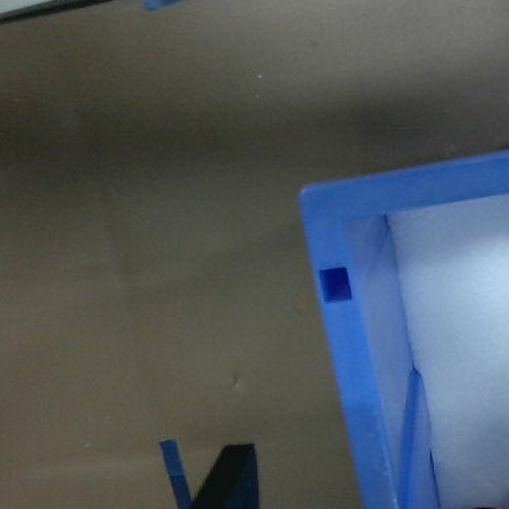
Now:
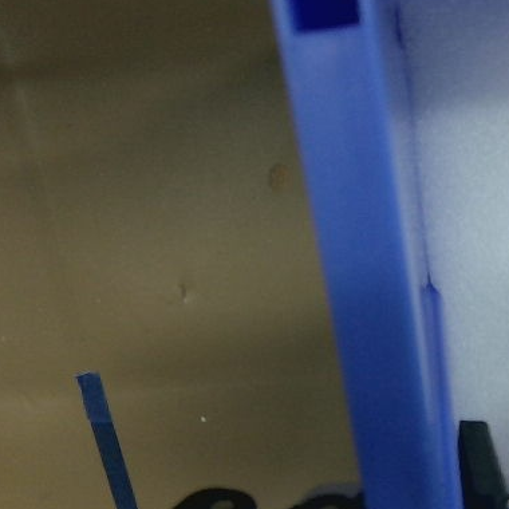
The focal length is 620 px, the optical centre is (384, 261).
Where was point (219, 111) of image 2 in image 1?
[254, 261]
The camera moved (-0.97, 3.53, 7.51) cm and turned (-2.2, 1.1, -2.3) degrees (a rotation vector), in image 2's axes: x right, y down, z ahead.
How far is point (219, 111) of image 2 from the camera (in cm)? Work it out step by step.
Match in image 1: (254, 261)
Lens distortion: small
With the camera's turn undone = (254, 261) rotated by (2.2, -1.1, 2.3) degrees = (242, 232)
Disparity in y = 232 - 111 = 121 px
Pixels from centre = 232 - 261 = -29 px
Depth = (focal length * move down - pixels from centre * move ahead) / disparity = (620 * 3.53 - (-29) * 7.51) / 121 = (2188.6 - (-217.79)) / 121 = 2406.39 / 121 = 19.9 cm
